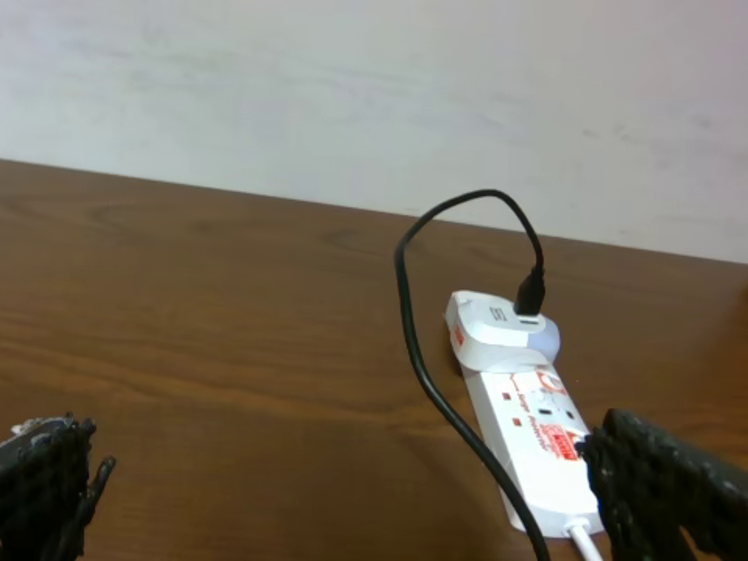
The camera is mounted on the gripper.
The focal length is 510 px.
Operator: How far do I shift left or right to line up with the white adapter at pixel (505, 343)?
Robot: right: 116 mm
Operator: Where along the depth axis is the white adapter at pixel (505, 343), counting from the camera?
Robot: 335 mm
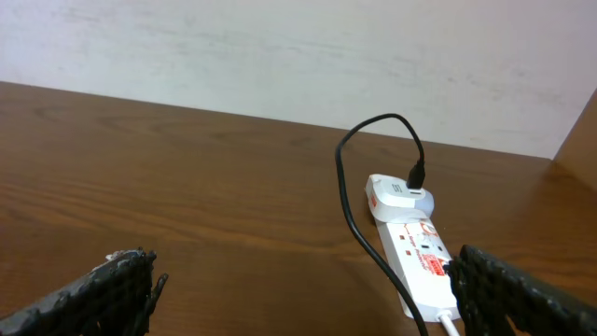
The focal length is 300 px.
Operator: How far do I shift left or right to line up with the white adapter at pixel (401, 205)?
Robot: right: 116 mm
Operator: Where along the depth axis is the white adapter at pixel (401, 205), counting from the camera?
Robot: 334 mm
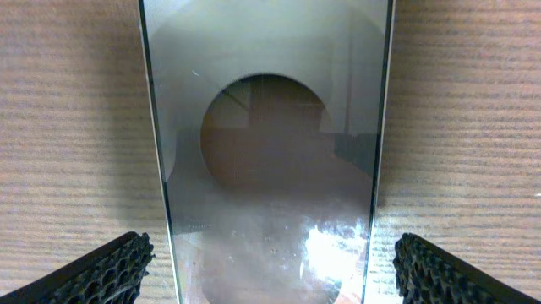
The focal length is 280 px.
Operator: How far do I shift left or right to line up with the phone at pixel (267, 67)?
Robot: left: 1 mm
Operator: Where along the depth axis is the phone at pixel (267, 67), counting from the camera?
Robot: 96 mm
